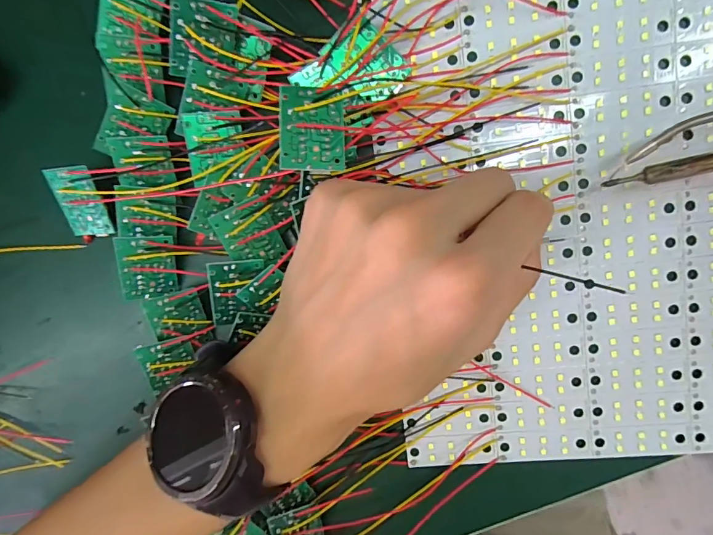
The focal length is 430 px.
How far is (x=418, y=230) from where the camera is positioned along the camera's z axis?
0.13 meters

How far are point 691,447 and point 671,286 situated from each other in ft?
0.26

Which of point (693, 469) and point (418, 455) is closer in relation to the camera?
point (418, 455)

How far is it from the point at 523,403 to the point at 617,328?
0.190 feet

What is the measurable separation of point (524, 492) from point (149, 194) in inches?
10.01

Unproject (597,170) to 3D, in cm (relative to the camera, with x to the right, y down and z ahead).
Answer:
(11.2, -4.5, 19.9)

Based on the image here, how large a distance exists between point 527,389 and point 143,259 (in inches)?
7.97

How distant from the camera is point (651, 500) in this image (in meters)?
0.96

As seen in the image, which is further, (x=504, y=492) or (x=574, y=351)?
(x=504, y=492)

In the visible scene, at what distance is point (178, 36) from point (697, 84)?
229 mm

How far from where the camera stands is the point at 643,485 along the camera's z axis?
96.3 cm

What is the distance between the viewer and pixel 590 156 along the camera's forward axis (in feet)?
0.65

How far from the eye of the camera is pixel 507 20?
195mm

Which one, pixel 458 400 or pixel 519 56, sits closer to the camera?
pixel 519 56

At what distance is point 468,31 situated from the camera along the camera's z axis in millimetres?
198

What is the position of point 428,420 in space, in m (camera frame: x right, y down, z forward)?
(0.037, 0.079, 0.221)

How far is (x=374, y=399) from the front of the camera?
6.32 inches

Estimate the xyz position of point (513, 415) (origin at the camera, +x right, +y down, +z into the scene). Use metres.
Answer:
(0.080, 0.075, 0.216)

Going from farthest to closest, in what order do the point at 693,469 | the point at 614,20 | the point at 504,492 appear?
the point at 693,469, the point at 504,492, the point at 614,20

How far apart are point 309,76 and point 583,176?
0.443 feet

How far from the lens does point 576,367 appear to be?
210 millimetres

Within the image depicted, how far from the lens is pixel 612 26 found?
19.0 cm

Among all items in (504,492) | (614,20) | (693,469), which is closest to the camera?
(614,20)
